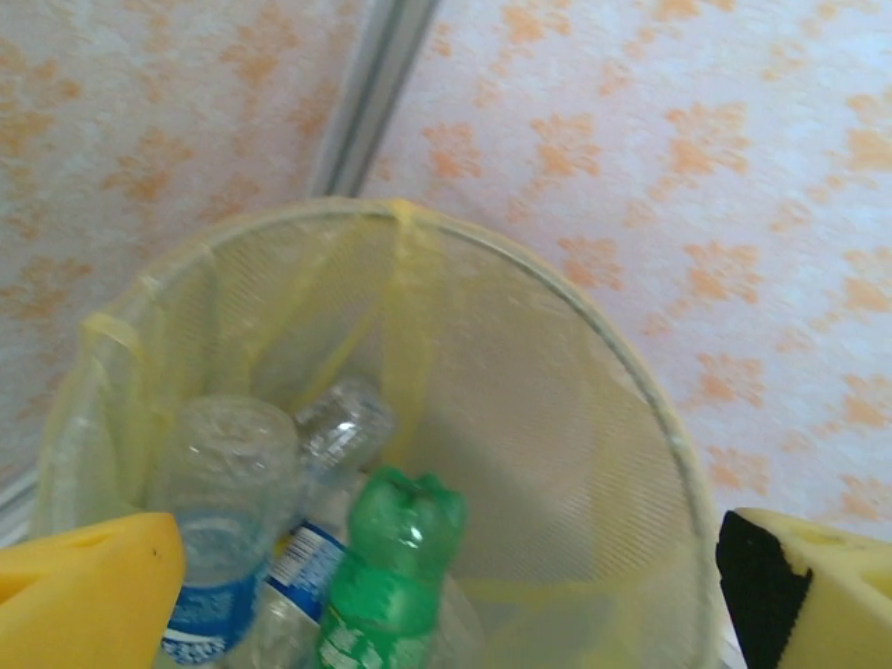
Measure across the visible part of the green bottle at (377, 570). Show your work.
Actual span ~ 5.4 cm
Edge pixels: (342, 561), (441, 589)
Span in the image = sqrt((441 - 342)**2 + (589 - 561)**2) = 103 px
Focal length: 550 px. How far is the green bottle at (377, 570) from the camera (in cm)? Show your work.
Depth = focal length * actual span / span in the image = 550 * 5.4 / 103 = 28.8 cm
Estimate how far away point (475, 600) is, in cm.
35.7
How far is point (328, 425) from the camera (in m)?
0.325
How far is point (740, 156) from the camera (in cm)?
34.3
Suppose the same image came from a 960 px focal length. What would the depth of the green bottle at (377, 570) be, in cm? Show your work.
Depth = focal length * actual span / span in the image = 960 * 5.4 / 103 = 50.3 cm
